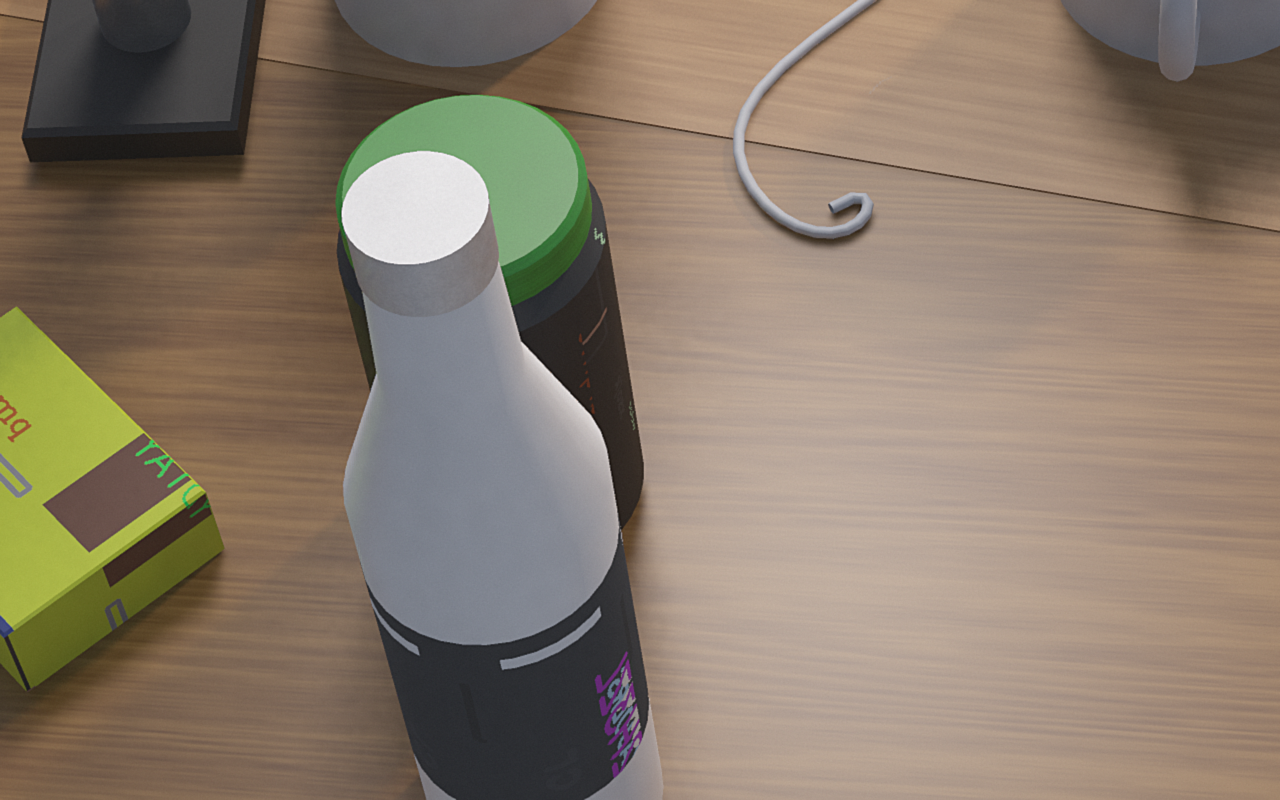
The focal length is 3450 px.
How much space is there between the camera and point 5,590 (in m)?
0.902

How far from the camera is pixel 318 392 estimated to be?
3.177ft

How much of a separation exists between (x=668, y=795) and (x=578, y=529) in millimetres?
141

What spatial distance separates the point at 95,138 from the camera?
101.8 cm

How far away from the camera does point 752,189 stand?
0.993 metres

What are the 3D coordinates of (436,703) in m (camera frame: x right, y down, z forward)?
(-0.047, 0.070, 0.800)

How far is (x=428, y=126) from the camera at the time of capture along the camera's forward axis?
2.795ft

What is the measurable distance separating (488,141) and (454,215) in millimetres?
153

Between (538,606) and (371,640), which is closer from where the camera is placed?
(538,606)

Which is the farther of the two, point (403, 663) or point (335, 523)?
point (335, 523)

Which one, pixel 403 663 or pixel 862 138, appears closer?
pixel 403 663

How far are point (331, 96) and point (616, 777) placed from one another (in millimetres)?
285

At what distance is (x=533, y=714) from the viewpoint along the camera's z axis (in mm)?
797

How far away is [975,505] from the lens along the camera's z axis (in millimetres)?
924

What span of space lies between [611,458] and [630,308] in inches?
3.49

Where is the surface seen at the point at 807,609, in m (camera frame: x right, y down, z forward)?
(0.044, 0.055, 0.908)

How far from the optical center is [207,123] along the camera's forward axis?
101.4 cm
